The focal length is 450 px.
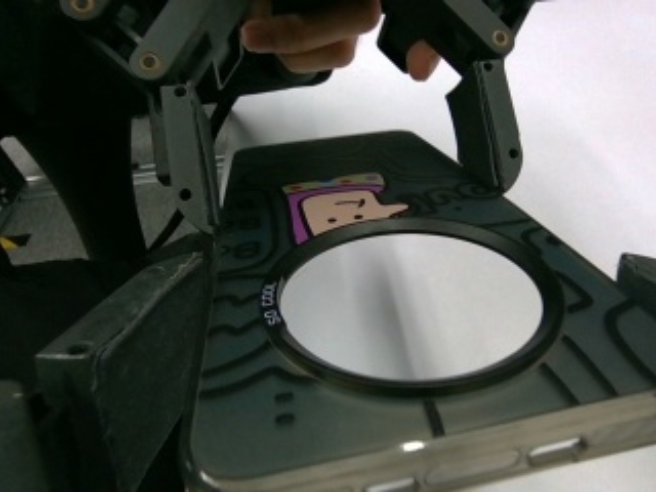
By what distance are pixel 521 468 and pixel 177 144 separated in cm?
10.2

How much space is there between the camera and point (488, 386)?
2.40 inches

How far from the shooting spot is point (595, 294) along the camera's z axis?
7.7 cm

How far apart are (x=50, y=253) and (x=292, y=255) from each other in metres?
1.327

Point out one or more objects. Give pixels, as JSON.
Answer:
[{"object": "ring", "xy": [411, 308]}]

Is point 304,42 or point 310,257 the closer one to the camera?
point 310,257

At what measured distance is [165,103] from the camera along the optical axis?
0.116 metres

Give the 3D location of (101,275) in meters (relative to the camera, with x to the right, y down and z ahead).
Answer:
(-0.168, 0.022, 0.348)

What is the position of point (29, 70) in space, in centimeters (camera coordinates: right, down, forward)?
(-19.0, -11.2, 30.1)

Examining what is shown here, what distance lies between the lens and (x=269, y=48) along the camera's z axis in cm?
18.2

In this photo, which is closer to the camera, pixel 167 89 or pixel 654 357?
pixel 654 357

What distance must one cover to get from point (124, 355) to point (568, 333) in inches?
2.64

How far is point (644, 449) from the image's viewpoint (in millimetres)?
160

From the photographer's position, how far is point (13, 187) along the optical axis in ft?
4.528

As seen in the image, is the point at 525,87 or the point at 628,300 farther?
the point at 525,87

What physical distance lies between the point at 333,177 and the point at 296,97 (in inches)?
10.13

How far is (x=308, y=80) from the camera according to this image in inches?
9.36

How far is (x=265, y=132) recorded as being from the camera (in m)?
0.338
